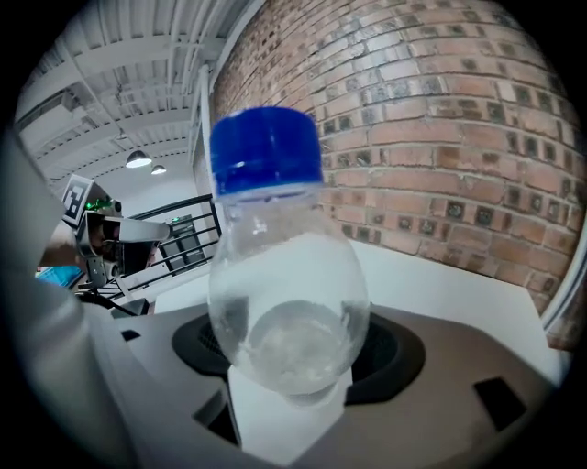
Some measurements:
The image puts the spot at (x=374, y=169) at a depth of 13.9 inches.
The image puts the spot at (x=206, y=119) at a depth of 45.6 inches.
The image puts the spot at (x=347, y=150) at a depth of 15.5 inches.
